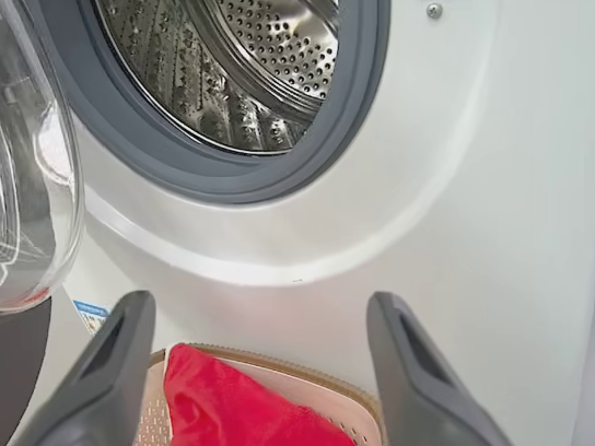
nearest to cam (the washing machine located at (x=528, y=156)|the spot at pixel (x=175, y=80))	the washing machine located at (x=528, y=156)
foreground pick, the spot at pixel (x=415, y=182) vs the spot at pixel (x=273, y=195)	the spot at pixel (x=415, y=182)
measured distance the washing machine located at (x=528, y=156) to the spot at pixel (x=273, y=195)	20.2 centimetres
camera depth of the spot at pixel (x=233, y=92)	82.8 centimetres
depth to the spot at pixel (x=347, y=438)	47.7 centimetres
the spot at pixel (x=580, y=434) distance from viewpoint	57.5 centimetres
dist the spot at pixel (x=415, y=182) to the spot at pixel (x=580, y=434)	37.6 centimetres
